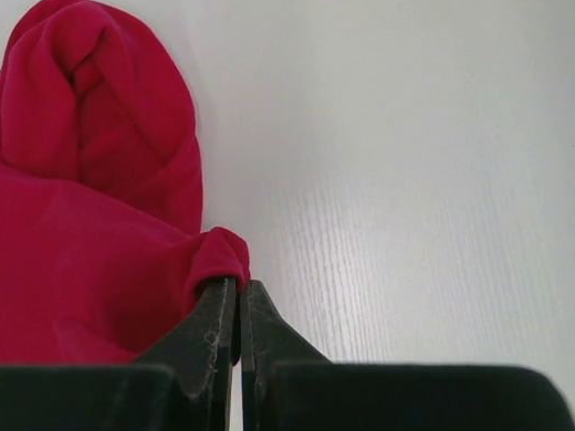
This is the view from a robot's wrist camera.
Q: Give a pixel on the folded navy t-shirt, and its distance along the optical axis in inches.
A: No folded navy t-shirt in view.
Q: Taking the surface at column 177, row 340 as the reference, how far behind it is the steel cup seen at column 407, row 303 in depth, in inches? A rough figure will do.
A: Steel cup not visible.
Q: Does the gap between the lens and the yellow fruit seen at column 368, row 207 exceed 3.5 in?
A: Not found.
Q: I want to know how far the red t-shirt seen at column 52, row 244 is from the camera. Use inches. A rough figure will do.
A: 8
